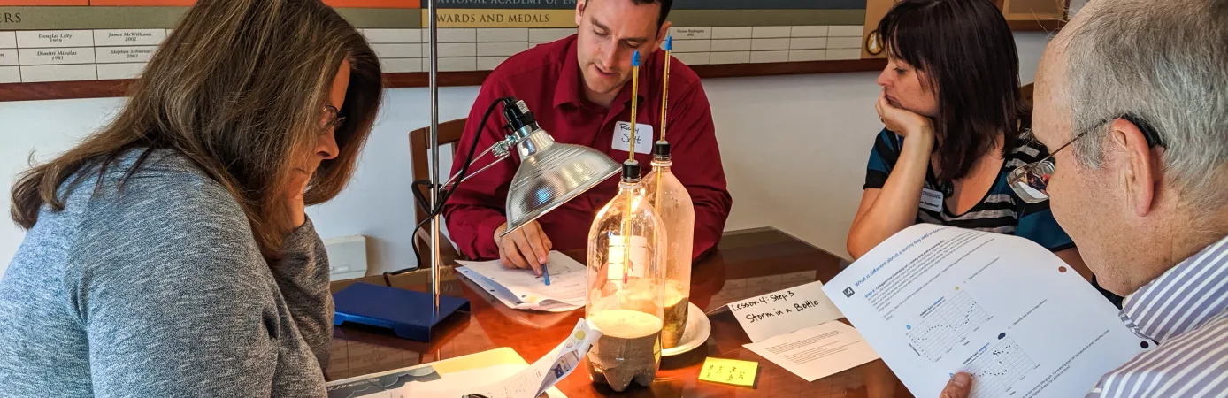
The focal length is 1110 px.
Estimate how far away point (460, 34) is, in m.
2.191
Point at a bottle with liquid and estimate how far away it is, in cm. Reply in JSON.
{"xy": [626, 285], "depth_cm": 127.2}
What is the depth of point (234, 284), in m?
0.989
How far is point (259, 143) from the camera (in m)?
1.089
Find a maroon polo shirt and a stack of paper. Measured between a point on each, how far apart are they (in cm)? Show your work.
Maroon polo shirt: at (586, 129), depth ≈ 196.4 cm
Stack of paper: at (532, 284), depth ≈ 155.1 cm
Difference in the image plane ≈ 25.0 cm
Depth difference = 196.4 − 155.1 = 41.3 cm
Total distance = √(difference in the image plane² + depth difference²) = √(25.0² + 41.3²) = 48.3 cm
